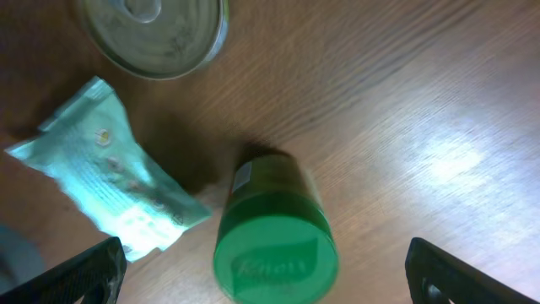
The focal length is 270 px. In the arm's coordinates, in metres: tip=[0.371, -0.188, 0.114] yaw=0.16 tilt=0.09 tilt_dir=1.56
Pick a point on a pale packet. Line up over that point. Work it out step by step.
Pale packet: at (110, 172)
Where the gripper would land: (266, 144)
Gap right in the image ≈ -0.097 m
Gap up in the image ≈ -0.007 m
Image right, in the arm's axes = (cos(yaw), sin(yaw)) = (cos(0.16), sin(0.16)) = (0.987, 0.159)
Image up, in the arm's axes = (-sin(yaw), cos(yaw)) = (-0.159, 0.987)
Move = gap right * image right + gap up * image up = -0.097 * (0.987, 0.159) + (-0.007) * (-0.159, 0.987) = (-0.095, -0.022) m
New position = tip + move = (0.371, -0.188) + (-0.095, -0.022) = (0.276, -0.210) m
Length of the move = sqrt((-0.095)^2 + (-0.022)^2) = 0.098 m
Lined up before moving (within 0.02 m)? 0.098 >= 0.02, so no
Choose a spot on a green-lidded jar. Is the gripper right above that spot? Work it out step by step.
Green-lidded jar: at (274, 241)
Where the gripper would land: (266, 144)
Gap right in the image ≈ 0.004 m
Gap up in the image ≈ -0.023 m
Image right, in the arm's axes = (cos(yaw), sin(yaw)) = (cos(0.16), sin(0.16)) = (0.987, 0.159)
Image up, in the arm's axes = (-sin(yaw), cos(yaw)) = (-0.159, 0.987)
Move = gap right * image right + gap up * image up = 0.004 * (0.987, 0.159) + (-0.023) * (-0.159, 0.987) = (0.008, -0.022) m
New position = tip + move = (0.371, -0.188) + (0.008, -0.022) = (0.379, -0.210) m
Length of the move = sqrt(0.008^2 + (-0.022)^2) = 0.023 m
Lined up (within 0.02 m)? 0.023 >= 0.02, so no
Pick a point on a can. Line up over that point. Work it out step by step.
Can: at (156, 30)
Where the gripper would land: (266, 144)
Gap right in the image ≈ -0.060 m
Gap up in the image ≈ 0.076 m
Image right, in the arm's axes = (cos(yaw), sin(yaw)) = (cos(0.16), sin(0.16)) = (0.987, 0.159)
Image up, in the arm's axes = (-sin(yaw), cos(yaw)) = (-0.159, 0.987)
Move = gap right * image right + gap up * image up = -0.060 * (0.987, 0.159) + 0.076 * (-0.159, 0.987) = (-0.071, 0.065) m
New position = tip + move = (0.371, -0.188) + (-0.071, 0.065) = (0.300, -0.123) m
Length of the move = sqrt((-0.071)^2 + 0.065^2) = 0.096 m
Lined up before moving (within 0.02 m)? 0.096 >= 0.02, so no
